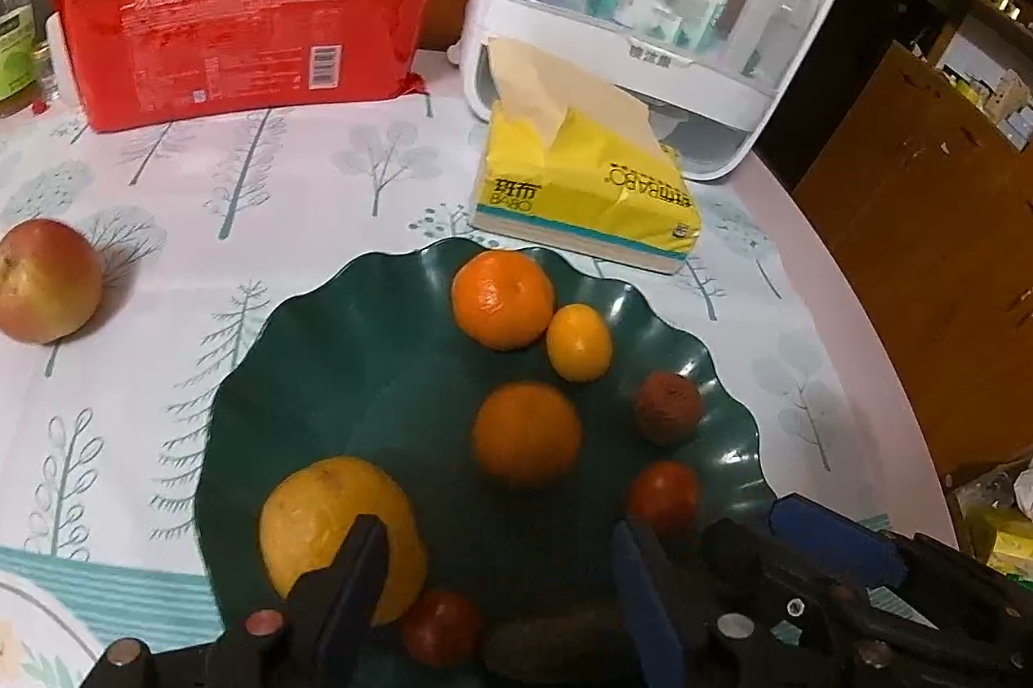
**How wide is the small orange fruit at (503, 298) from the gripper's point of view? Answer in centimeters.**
4.6 centimeters.

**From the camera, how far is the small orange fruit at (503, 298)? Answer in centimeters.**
21.3 centimeters.

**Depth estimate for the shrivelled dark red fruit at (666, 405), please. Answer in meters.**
0.214 meters.

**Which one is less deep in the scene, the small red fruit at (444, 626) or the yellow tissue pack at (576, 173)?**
The small red fruit.

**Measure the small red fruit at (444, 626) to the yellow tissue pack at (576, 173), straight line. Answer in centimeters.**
23.2 centimeters.

